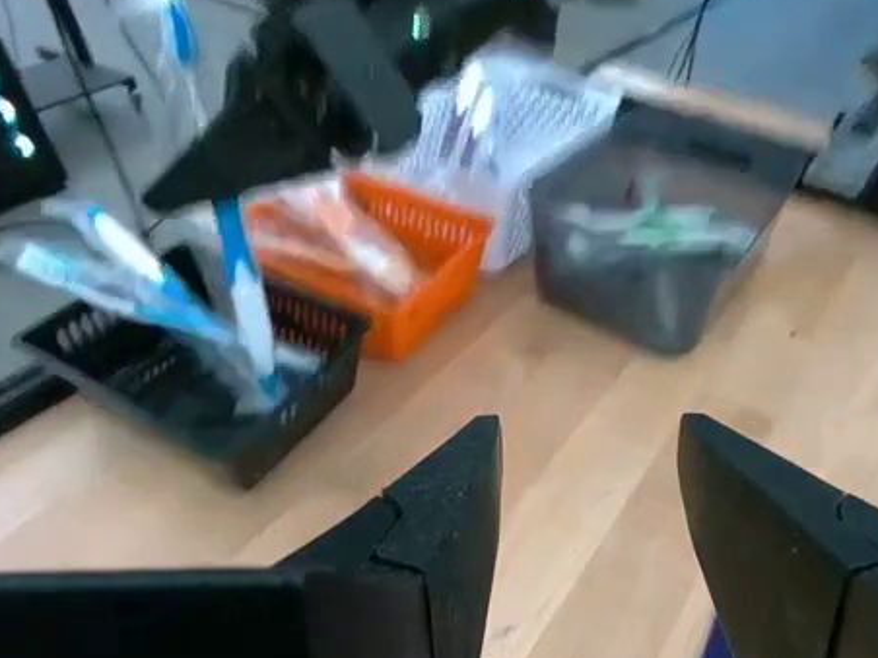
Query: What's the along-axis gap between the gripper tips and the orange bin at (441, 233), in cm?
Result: Approx. 33.9 centimeters
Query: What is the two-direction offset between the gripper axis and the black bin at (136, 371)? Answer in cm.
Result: 24.4 centimeters left and 9.7 centimeters down
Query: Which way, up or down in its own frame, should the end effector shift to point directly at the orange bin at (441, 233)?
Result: Down
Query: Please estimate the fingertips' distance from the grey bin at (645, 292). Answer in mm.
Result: Approx. 284 millimeters
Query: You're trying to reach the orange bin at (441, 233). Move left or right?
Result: Left
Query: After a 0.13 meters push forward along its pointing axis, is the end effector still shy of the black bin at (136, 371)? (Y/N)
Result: Y
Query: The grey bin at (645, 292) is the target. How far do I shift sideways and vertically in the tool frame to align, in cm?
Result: 6.1 centimeters right and 5.6 centimeters down
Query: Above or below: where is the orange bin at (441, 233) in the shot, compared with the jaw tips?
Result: Above
